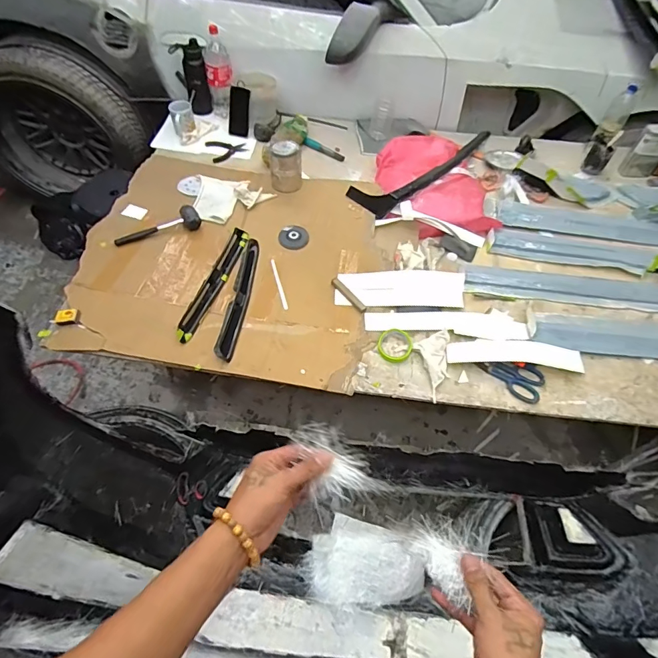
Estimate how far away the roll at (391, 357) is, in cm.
113.0
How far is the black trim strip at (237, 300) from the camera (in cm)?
118.3
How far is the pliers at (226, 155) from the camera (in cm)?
156.3
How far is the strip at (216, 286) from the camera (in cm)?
119.7
